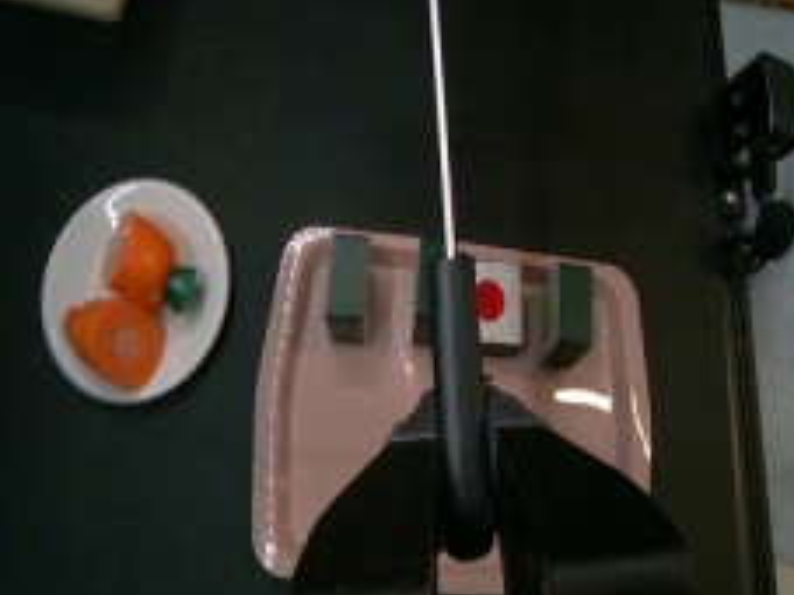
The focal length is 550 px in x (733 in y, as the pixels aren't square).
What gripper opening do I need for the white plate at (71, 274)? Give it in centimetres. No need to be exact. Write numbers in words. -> Ten centimetres
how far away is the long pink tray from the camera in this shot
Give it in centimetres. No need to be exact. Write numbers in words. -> Thirty centimetres
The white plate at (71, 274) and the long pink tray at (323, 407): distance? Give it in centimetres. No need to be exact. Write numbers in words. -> Fifteen centimetres
